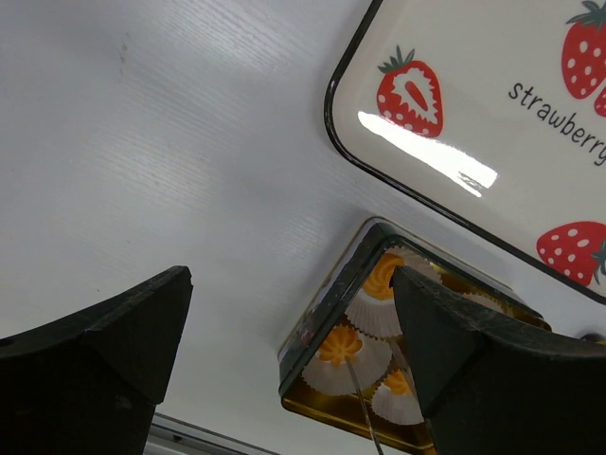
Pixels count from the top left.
1. Take the white pleated paper cup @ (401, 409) as the reference point: in the frame, is the strawberry tray @ (468, 103) up or down from it?
up
2. Would a leftward move of the gripper carry it away from the white pleated paper cup? Write 1 for yes and 0 for no.
1
3. Looking at this image, is the gripper to the left of the strawberry tray @ (468, 103)? Write 1 for yes and 0 for no.
1
